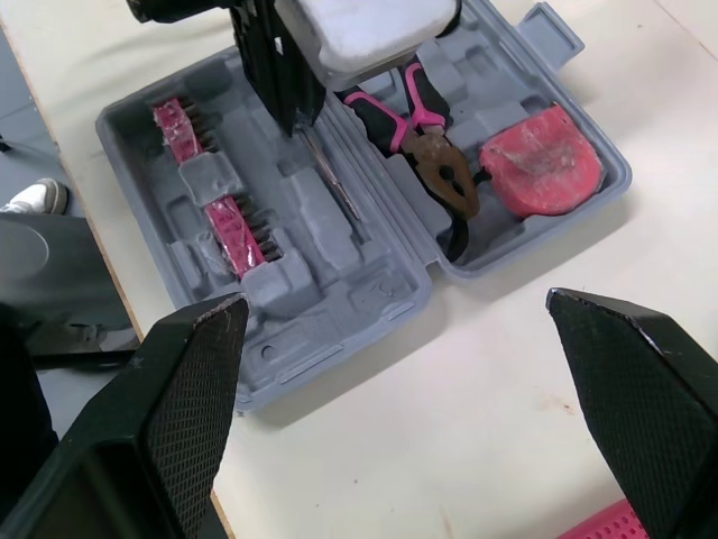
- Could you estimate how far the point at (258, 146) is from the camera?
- 26.2 centimeters
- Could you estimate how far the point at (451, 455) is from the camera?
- 21.3 centimeters
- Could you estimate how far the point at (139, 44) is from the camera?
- 30.3 centimeters
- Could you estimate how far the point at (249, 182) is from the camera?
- 25.2 centimeters
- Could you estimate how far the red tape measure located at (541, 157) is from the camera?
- 23.7 centimeters
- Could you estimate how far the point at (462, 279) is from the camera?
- 22.1 centimeters
